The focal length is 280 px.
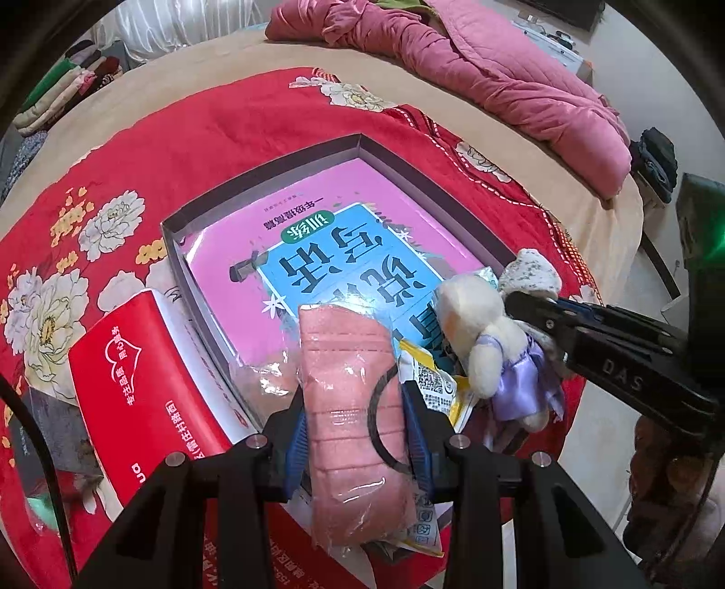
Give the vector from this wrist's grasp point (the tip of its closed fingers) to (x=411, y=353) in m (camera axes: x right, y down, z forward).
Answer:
(0.026, -0.016, 0.009)

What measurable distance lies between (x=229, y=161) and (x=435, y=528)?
0.38 meters

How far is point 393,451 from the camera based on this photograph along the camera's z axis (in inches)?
3.74

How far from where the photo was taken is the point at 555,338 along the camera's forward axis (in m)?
0.12

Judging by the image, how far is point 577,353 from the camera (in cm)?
9.3

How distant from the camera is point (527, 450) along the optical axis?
0.574 feet

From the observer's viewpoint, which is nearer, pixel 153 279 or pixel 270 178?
pixel 153 279

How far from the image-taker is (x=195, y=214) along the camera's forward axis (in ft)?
0.67

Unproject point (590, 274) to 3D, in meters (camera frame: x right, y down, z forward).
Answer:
(0.280, -0.051, 0.250)

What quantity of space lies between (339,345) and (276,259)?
13.9cm

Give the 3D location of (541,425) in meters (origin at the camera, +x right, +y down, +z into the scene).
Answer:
(0.100, 0.060, 0.120)

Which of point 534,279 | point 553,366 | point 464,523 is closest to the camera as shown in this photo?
point 464,523

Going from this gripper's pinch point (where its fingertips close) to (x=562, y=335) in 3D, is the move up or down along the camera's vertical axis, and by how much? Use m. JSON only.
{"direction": "up", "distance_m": 0.026}

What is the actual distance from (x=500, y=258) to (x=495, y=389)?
0.14 metres

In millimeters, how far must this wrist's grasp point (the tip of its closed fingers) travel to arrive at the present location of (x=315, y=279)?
107

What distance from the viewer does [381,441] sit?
0.09 metres

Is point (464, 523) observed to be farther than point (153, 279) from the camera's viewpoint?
No

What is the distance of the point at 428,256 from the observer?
0.23 m

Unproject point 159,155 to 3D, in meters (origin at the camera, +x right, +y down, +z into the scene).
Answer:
(-0.281, -0.226, 0.265)

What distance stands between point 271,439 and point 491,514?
2.68 inches

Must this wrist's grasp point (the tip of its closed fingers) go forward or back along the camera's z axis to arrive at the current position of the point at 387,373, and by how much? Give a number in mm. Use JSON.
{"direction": "back", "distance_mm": 26}

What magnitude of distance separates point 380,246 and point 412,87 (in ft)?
1.58

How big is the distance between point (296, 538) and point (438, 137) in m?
0.43

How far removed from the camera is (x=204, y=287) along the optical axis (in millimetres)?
196

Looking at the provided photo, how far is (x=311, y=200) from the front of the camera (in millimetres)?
242

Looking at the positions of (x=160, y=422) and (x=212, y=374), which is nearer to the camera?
(x=160, y=422)

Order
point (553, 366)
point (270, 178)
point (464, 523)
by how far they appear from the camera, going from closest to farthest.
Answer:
point (464, 523) < point (553, 366) < point (270, 178)
